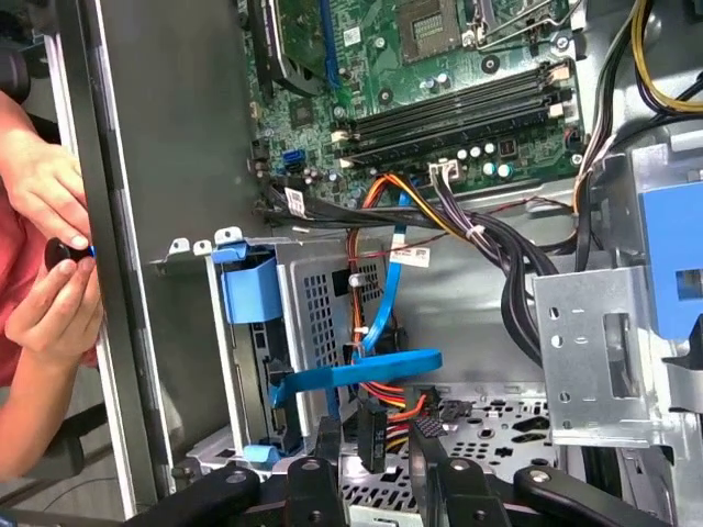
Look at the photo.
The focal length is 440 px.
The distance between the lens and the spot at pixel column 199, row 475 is 235 mm.
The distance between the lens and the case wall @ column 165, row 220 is 260 mm.
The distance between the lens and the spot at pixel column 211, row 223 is 307 mm.
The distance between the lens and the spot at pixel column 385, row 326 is 313 mm.
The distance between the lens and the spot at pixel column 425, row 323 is 341 mm.
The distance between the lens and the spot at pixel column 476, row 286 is 323 mm.
